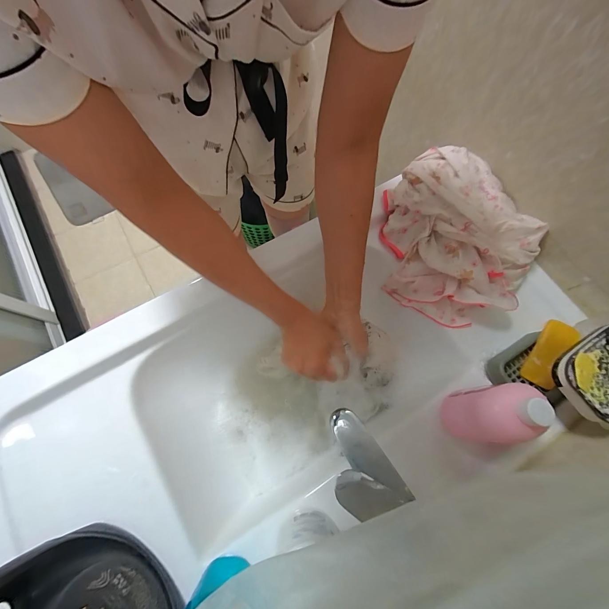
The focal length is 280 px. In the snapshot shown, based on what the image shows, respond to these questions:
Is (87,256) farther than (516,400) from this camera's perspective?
Yes

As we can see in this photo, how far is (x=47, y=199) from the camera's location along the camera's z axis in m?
1.39

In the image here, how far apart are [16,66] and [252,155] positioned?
0.35 metres

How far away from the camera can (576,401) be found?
329mm

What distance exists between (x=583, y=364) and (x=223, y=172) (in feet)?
1.91

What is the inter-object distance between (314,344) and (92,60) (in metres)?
0.35

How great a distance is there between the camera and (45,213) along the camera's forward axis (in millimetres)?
1359

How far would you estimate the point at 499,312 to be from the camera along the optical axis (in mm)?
477

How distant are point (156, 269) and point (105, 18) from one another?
49.42 inches

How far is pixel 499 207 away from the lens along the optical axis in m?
0.44

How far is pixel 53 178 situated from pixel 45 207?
17.4 centimetres

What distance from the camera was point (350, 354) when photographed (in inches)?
16.58

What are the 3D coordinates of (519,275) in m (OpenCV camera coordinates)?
(0.360, -0.048, 0.466)

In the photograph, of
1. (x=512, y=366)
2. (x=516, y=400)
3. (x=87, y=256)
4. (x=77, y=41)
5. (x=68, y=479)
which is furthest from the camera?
(x=87, y=256)

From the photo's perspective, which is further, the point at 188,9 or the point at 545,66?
the point at 545,66

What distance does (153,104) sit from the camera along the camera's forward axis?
37.5cm

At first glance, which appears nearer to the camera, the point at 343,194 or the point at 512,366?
the point at 343,194

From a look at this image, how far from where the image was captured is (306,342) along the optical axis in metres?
0.41

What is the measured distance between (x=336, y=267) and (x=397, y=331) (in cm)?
19.0

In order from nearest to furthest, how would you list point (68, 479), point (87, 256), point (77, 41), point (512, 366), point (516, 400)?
point (77, 41), point (516, 400), point (68, 479), point (512, 366), point (87, 256)

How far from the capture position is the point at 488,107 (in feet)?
1.39

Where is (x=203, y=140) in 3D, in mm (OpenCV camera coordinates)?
(-152, -246, 417)

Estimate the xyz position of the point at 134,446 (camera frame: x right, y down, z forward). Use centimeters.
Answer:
(-24.3, 20.3, 39.6)
